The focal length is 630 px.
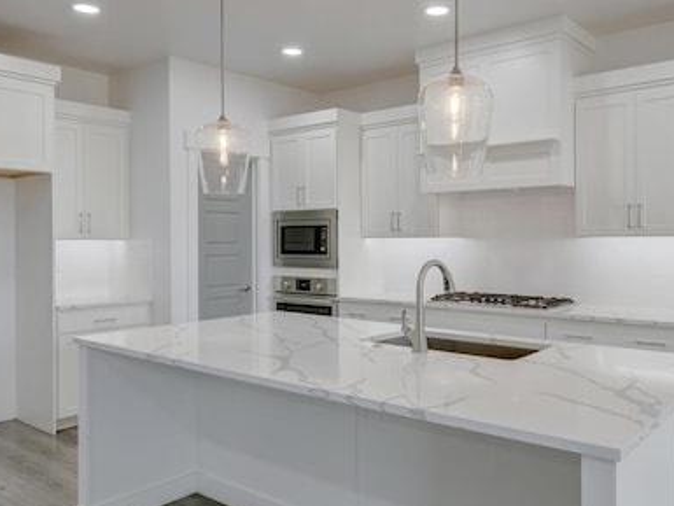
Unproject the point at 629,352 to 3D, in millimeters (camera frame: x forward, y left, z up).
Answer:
(2307, -1098, -374)

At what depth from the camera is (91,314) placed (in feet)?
15.1

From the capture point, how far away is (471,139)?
211cm

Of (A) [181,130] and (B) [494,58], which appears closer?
(B) [494,58]

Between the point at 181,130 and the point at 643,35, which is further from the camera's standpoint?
the point at 181,130

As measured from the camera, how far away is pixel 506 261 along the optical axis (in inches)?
180

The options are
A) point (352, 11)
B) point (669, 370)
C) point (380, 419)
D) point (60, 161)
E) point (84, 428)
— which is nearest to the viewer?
point (669, 370)

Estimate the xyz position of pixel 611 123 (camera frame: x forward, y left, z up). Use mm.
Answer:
(3796, -1700, 800)

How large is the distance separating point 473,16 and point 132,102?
9.16 feet

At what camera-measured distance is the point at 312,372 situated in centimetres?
208

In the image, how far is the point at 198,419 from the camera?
3.32 meters

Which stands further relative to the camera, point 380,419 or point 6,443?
point 6,443

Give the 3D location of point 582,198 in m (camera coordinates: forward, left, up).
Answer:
(3.94, -1.57, 0.35)

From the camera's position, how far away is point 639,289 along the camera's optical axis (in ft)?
13.1

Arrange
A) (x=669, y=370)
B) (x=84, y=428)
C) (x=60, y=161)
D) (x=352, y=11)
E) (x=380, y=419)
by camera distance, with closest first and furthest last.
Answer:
(x=669, y=370) < (x=380, y=419) < (x=84, y=428) < (x=352, y=11) < (x=60, y=161)

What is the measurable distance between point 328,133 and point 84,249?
6.88ft

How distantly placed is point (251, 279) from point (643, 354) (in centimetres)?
366

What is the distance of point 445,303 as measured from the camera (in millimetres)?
4288

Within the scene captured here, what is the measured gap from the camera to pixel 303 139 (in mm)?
5234

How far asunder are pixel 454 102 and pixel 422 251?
3079 mm

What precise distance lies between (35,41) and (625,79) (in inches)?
153

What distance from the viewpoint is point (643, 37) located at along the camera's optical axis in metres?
3.96

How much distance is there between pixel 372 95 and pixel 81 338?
350 centimetres
